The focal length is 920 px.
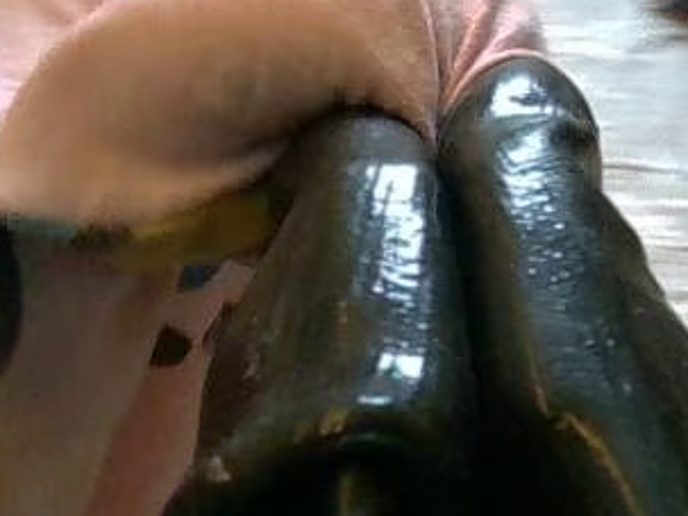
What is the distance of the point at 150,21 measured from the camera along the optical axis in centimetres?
8.9

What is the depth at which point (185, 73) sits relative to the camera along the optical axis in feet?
0.286

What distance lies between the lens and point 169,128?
9.0 centimetres

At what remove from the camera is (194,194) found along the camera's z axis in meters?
0.093

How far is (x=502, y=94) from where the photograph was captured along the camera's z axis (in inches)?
3.28

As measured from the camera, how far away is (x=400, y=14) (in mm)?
86

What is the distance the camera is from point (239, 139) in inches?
3.56
